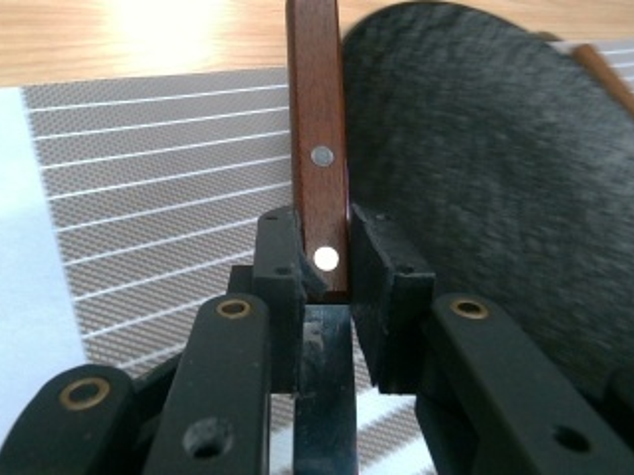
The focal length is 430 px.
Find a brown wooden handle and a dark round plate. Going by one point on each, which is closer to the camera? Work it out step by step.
Brown wooden handle: at (316, 68), depth ≈ 11.2 cm
Dark round plate: at (502, 159), depth ≈ 22.4 cm
Compare the depths: 11.2 < 22.4
Answer: brown wooden handle
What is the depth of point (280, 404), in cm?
14.4
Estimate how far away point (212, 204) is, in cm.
17.1
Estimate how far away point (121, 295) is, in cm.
14.7
